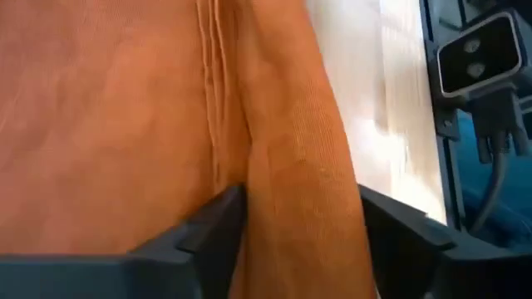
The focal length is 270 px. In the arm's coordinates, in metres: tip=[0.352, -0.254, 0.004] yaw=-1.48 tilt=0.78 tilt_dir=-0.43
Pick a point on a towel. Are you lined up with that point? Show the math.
Towel: at (300, 207)
Going straight down, the gripper lands at: (293, 199)
Gap right in the picture ≈ -0.008 m (measured in the arm's xy plane; from this camera angle, the point appears right of the landing spot)
Gap up in the picture ≈ -0.005 m
Picture right, in the arm's axes = (cos(yaw), sin(yaw)) = (cos(-1.48), sin(-1.48)) = (0.091, -0.996)
Picture up, in the arm's axes = (-sin(yaw), cos(yaw)) = (0.996, 0.091)
Move = gap right * picture right + gap up * picture up = -0.008 * (0.091, -0.996) + (-0.005) * (0.996, 0.091) = (-0.006, 0.008) m
New position = tip + move = (0.352, -0.254) + (-0.006, 0.008) = (0.346, -0.246) m
Length of the move = sqrt((-0.006)^2 + 0.008^2) = 0.010 m
Lined up (within 0.02 m)? 0.010 < 0.02, so yes
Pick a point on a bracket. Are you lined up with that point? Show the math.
Bracket: at (477, 57)
Going straight down, the gripper lands at: (293, 199)
Gap right in the picture ≈ 0.126 m
Gap up in the picture ≈ 0.093 m
Picture right, in the arm's axes = (cos(yaw), sin(yaw)) = (cos(-1.48), sin(-1.48)) = (0.091, -0.996)
Picture up, in the arm's axes = (-sin(yaw), cos(yaw)) = (0.996, 0.091)
Move = gap right * picture right + gap up * picture up = 0.126 * (0.091, -0.996) + 0.093 * (0.996, 0.091) = (0.104, -0.117) m
New position = tip + move = (0.352, -0.254) + (0.104, -0.117) = (0.456, -0.371) m
Length of the move = sqrt(0.104^2 + (-0.117)^2) = 0.157 m
Lined up (within 0.02 m)? 0.157 >= 0.02, so no
